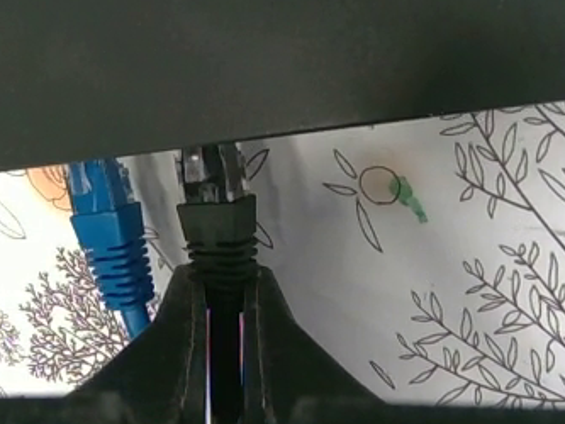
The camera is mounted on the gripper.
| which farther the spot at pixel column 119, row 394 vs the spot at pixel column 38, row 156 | the spot at pixel column 38, row 156 |
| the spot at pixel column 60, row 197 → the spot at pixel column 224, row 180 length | 6cm |
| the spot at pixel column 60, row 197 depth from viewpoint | 17cm |
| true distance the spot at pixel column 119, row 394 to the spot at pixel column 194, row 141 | 5cm |
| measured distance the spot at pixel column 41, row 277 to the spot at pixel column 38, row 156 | 6cm |
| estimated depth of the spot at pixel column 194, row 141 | 11cm |
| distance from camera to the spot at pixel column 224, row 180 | 12cm |
